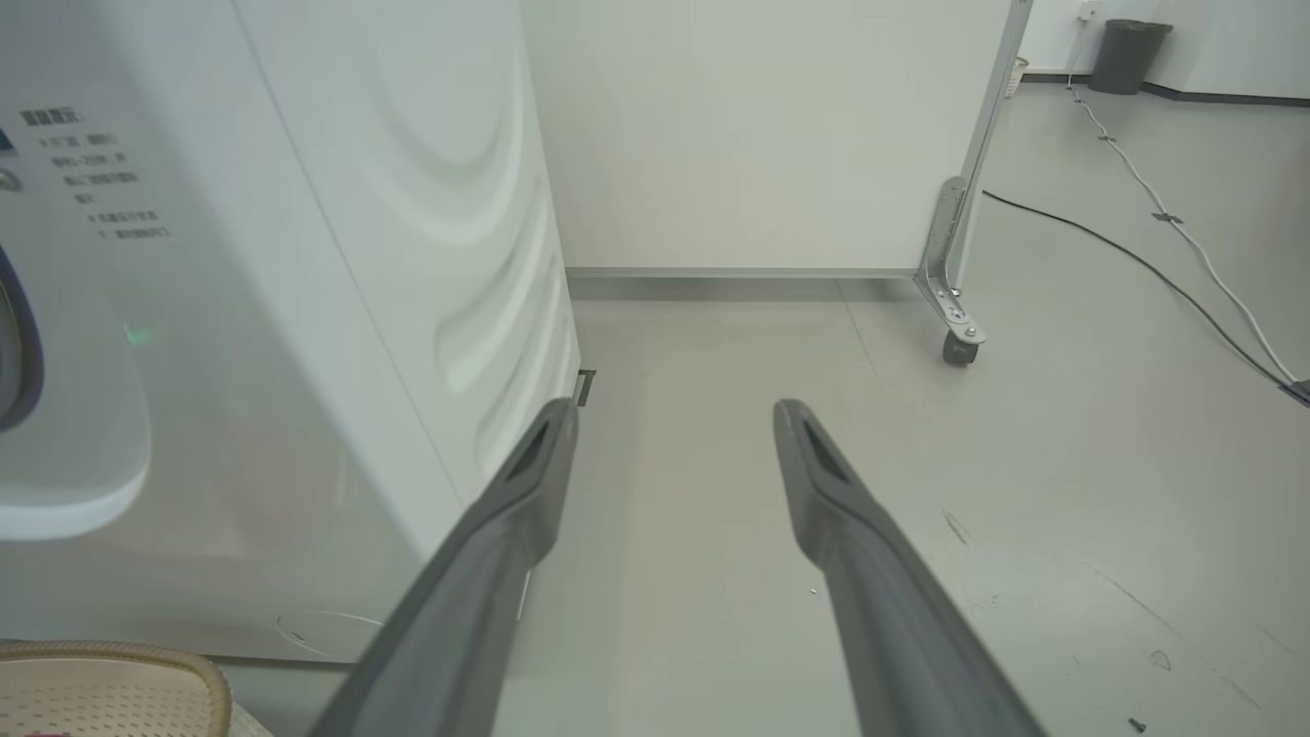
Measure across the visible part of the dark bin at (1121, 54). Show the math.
Real span ≈ 25.6 cm
Edge pixels: (1100, 49), (1152, 63)
Apparent span = √((1152 - 1100)² + (63 - 49)²) = 54 px
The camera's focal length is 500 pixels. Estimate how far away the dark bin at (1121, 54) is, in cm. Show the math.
Distance = focal length · real span / apparent span = 500 · 25.6 / 54 = 237.0 cm
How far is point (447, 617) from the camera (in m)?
0.063
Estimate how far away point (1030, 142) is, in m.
1.673
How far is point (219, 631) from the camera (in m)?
0.410
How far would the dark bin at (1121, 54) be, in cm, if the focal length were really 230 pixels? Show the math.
Distance = focal length · real span / apparent span = 230 · 25.6 / 54 = 109.0 cm
